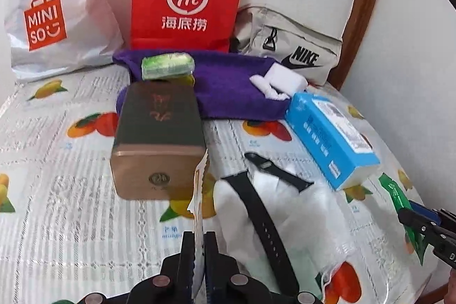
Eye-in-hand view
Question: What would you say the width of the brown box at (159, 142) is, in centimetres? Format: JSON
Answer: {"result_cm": 7.5}

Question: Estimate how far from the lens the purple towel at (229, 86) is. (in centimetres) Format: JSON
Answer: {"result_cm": 37.1}

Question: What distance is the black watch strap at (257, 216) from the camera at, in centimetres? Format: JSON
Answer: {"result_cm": 18.9}

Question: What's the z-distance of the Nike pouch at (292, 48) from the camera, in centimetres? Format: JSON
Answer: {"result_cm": 42.5}

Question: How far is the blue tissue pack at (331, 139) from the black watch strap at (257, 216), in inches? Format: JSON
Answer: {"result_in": 6.5}

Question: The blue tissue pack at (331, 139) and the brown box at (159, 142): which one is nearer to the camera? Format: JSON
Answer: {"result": "brown box"}

